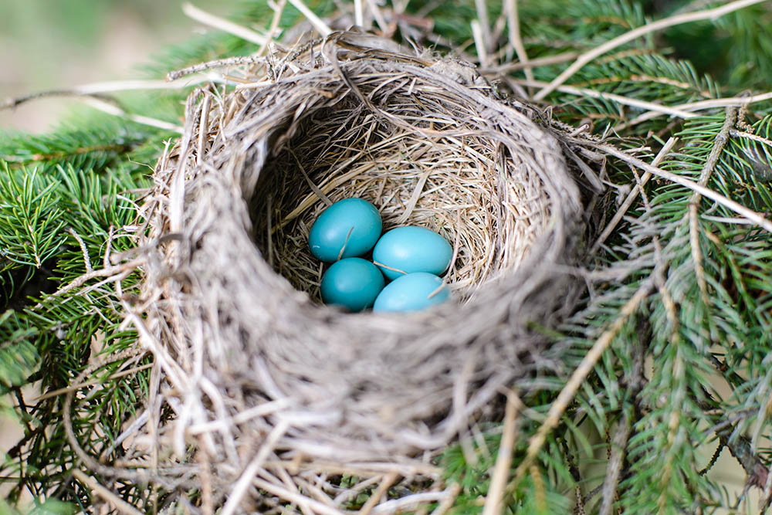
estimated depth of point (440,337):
6 in
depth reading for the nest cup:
7 in
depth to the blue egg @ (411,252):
9 in
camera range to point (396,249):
9 in
